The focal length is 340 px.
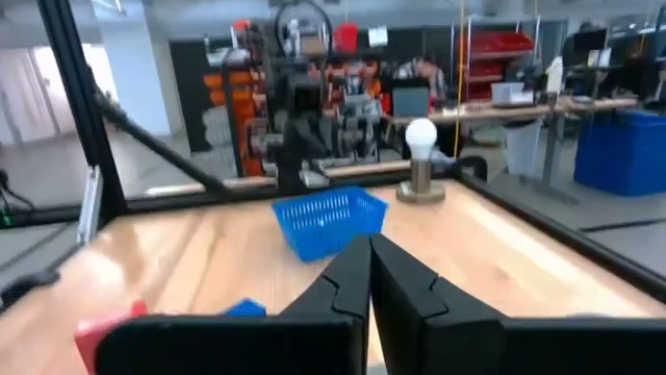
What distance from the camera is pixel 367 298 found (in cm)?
6.7

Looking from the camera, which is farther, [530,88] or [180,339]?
[530,88]

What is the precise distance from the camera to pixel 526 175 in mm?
2937

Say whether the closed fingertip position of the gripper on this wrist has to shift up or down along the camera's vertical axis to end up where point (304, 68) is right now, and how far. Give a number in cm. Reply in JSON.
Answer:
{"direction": "up", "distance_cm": 20.1}

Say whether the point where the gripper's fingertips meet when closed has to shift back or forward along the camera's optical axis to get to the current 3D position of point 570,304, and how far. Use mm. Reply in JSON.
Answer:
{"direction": "forward", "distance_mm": 246}

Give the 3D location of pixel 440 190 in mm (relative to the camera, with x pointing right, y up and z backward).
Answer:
(207, -2, -661)

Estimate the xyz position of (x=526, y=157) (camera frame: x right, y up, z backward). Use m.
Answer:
(1.651, 0.270, -2.903)

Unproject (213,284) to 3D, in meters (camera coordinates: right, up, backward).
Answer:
(-0.156, -0.123, -0.434)

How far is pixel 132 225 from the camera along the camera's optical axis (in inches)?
24.87

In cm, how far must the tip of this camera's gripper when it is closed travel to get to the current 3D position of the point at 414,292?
4.3

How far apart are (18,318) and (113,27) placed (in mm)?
4670

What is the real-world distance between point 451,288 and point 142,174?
12.434 feet

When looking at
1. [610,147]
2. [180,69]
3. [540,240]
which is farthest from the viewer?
[180,69]

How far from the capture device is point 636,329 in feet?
0.11

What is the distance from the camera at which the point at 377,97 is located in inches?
87.86

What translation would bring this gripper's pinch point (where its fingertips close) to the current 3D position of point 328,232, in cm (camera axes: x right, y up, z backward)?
(-1.9, -4.1, -35.6)

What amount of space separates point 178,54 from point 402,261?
12.870 feet

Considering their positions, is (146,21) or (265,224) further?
(146,21)

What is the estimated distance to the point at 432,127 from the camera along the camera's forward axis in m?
0.63

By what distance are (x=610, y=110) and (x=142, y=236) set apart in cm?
307.6

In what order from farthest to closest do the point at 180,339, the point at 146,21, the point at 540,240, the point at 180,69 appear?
the point at 146,21
the point at 180,69
the point at 540,240
the point at 180,339

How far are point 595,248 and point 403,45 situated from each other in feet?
12.13

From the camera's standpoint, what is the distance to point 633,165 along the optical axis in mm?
2381

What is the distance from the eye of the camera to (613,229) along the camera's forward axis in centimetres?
202.2

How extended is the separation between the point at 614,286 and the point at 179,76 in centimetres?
380.2

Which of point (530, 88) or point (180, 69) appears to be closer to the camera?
point (530, 88)

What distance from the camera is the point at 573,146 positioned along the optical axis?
2.93 metres
